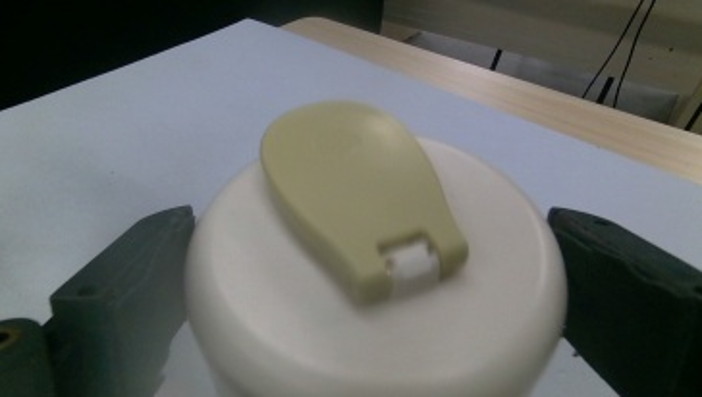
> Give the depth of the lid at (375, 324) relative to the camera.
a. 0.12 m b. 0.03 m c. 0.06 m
c. 0.06 m
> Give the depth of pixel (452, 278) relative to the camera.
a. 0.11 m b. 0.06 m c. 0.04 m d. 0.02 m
b. 0.06 m
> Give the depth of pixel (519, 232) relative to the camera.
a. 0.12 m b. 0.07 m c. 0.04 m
b. 0.07 m
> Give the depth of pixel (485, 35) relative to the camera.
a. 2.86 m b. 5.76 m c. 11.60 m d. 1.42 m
d. 1.42 m
